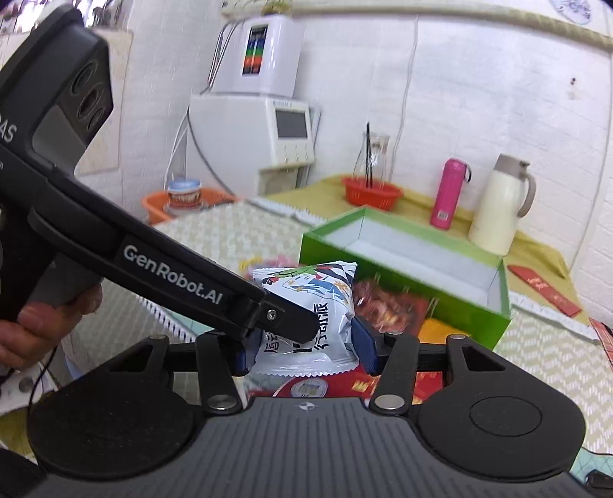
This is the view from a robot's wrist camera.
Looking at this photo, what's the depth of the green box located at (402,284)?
0.310 metres
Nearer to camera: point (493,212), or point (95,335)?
point (95,335)
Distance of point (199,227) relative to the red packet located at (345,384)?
0.409 metres
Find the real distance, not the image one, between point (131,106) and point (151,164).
0.261 metres
